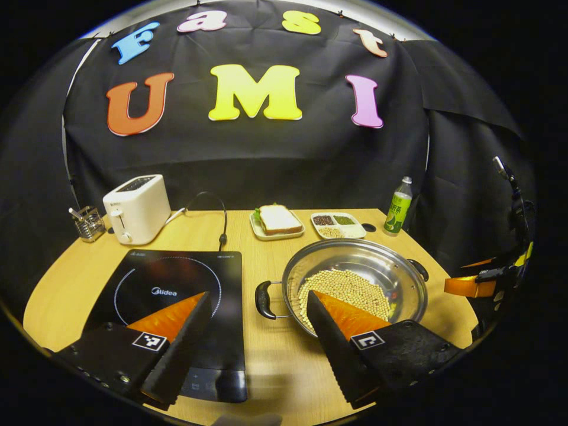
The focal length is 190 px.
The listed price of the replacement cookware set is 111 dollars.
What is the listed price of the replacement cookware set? The listed price is 111 dollars.
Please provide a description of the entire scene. A wooden table stands before a black curtain decorated with large colourful letters that spell "Fast UMI". On the table are a white toaster, a black cooktop, a metal pot containing pale yellow beans, a sandwich on a plate, a divided tray of small foodstuffs and a green bottle. Two gripper fingers with orange parts extend into the view from below.
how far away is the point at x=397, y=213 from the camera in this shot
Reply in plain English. The camera is 45.9 centimeters from the point at x=397, y=213.
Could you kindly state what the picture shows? The picture shows a tabletop with a cooktop, a metal pot of beans, a toaster and several food items, viewed through a wide-angle camera with gripper fingers in the foreground.
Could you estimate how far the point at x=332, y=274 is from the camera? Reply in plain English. Close to 33.0 centimeters.
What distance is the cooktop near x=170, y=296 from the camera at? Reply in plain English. Roughly 22.3 centimeters.
